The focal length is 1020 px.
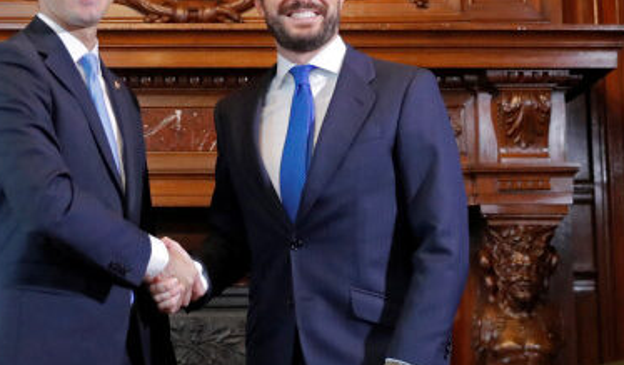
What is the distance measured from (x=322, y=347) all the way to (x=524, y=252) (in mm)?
1424

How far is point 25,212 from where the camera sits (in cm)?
155

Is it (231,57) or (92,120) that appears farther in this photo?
(231,57)

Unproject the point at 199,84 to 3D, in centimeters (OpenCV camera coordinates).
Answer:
(-34, -30, 304)

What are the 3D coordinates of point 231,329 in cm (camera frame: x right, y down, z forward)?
(-25, 46, 315)

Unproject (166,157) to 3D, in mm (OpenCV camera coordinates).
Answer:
(-437, -75, 3018)

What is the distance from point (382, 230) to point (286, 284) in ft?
0.65

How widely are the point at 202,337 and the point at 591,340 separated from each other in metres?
1.27

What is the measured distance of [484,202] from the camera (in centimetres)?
303

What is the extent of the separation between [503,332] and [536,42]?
0.85 metres

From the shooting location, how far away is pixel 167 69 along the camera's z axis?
298 centimetres

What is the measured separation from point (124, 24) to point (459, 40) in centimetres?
107

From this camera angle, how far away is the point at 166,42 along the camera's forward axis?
294 centimetres

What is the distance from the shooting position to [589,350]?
3.38 meters

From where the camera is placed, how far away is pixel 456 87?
3.12 metres

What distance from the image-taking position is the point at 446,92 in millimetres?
3131

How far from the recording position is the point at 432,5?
3.44m

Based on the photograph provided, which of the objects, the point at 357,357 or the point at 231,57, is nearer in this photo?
the point at 357,357

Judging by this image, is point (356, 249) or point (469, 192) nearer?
point (356, 249)

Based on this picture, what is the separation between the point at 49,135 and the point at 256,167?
1.42ft

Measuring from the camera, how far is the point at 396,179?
6.11ft
